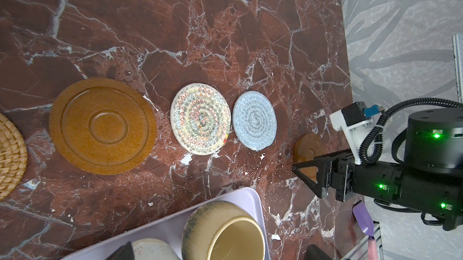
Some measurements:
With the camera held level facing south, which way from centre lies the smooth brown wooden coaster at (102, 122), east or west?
East
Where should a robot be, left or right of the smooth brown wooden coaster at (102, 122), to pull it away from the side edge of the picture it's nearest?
Right
